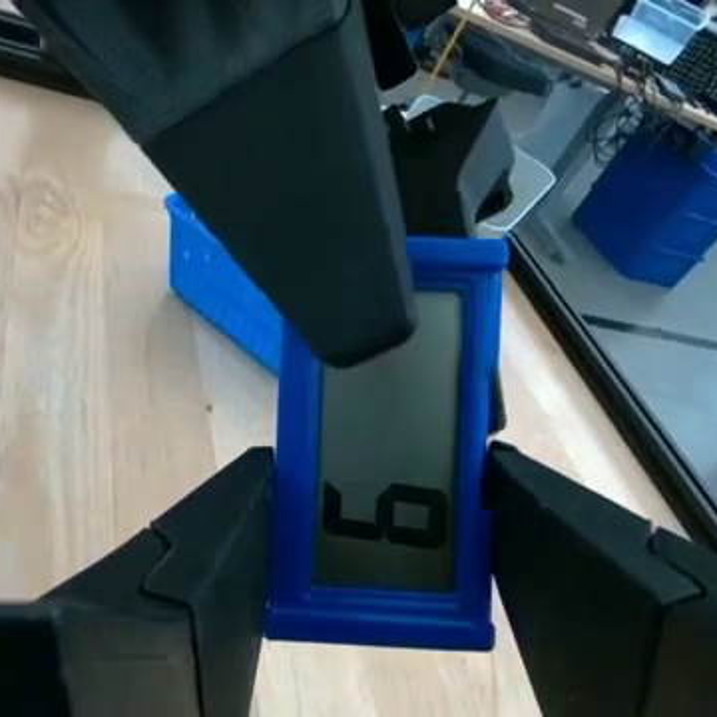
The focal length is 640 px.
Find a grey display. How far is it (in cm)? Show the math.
Pixel: (387, 409)
Edges: (321, 439), (454, 442)
Apparent span = sqrt((454 - 321)^2 + (442 - 439)^2) = 133 px
Actual span ≈ 2.1 cm
Distance from the camera = focal length * actual span / apparent span = 640 * 2.1 / 133 = 10.1 cm
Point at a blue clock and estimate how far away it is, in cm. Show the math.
Pixel: (379, 546)
Edges: (278, 437), (485, 444)
Apparent span = sqrt((485 - 278)^2 + (444 - 437)^2) = 207 px
Actual span ≈ 3.2 cm
Distance from the camera = focal length * actual span / apparent span = 640 * 3.2 / 207 = 9.9 cm
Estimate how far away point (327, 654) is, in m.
0.249
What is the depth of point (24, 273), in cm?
32.9
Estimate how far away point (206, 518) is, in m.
0.076
